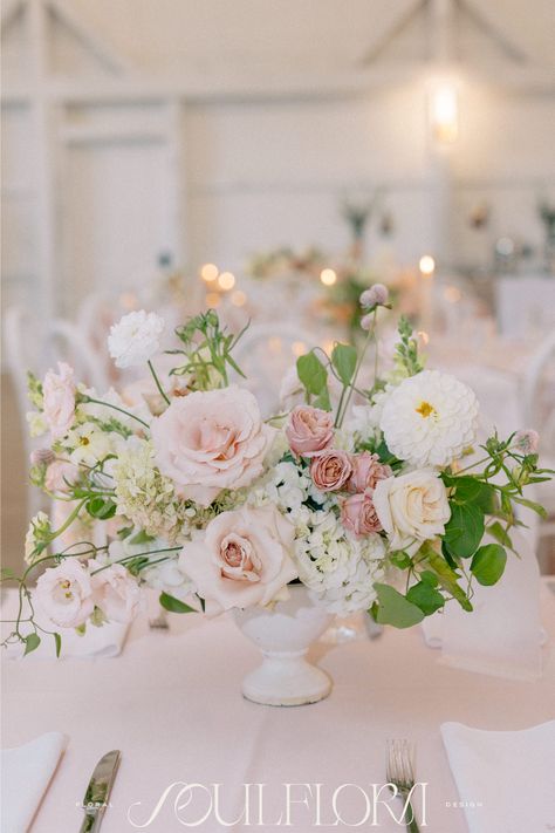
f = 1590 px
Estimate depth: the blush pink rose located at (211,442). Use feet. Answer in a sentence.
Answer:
The blush pink rose located at (211,442) sits 4.7 feet from the camera.
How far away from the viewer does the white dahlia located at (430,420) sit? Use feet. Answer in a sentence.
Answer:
From the lens, the white dahlia located at (430,420) is about 4.8 feet away.
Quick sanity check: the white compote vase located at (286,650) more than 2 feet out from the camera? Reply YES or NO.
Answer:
YES
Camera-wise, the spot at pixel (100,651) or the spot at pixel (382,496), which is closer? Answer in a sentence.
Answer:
In the depth comparison of the spot at pixel (100,651) and the spot at pixel (382,496), the closer one is the spot at pixel (382,496).
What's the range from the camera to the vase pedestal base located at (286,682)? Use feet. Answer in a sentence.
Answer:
The range from the camera to the vase pedestal base located at (286,682) is 5.2 feet.
